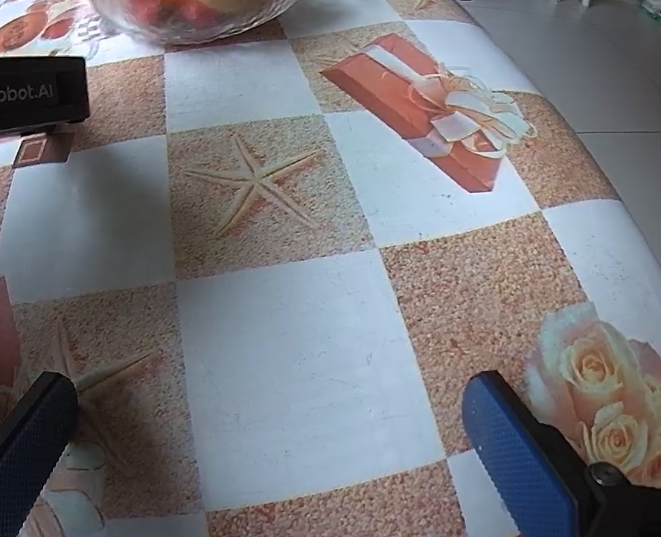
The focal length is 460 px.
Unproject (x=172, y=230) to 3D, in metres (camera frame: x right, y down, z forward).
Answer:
(-0.050, -0.012, 0.138)

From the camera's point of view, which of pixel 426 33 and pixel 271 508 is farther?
pixel 426 33

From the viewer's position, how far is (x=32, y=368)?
0.107 m

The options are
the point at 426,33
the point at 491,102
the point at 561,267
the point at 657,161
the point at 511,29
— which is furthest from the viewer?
the point at 511,29

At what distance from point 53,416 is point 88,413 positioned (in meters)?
0.016

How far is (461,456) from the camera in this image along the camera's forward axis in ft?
0.372

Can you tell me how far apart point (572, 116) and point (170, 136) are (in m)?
1.369

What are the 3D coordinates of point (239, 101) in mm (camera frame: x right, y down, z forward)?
(-36, -68, 174)

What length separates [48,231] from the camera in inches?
5.12

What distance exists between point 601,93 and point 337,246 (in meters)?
1.635

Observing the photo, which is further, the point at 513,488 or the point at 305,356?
the point at 305,356

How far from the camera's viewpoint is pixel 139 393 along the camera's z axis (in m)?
0.110

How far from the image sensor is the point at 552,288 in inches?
5.64

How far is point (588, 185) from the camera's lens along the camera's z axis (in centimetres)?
17.1

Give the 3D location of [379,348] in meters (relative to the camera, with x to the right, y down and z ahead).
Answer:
(0.014, 0.022, 0.127)

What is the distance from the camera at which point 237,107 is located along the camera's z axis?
0.565ft

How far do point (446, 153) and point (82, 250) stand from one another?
5.34 inches

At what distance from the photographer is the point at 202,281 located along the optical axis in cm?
13.0

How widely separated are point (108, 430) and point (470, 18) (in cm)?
27.4

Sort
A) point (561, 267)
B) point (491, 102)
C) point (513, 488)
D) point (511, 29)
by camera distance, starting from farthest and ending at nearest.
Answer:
point (511, 29) > point (491, 102) > point (561, 267) > point (513, 488)

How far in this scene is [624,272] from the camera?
0.495 ft

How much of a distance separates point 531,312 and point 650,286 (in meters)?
0.065

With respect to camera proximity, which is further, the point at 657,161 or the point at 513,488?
the point at 657,161
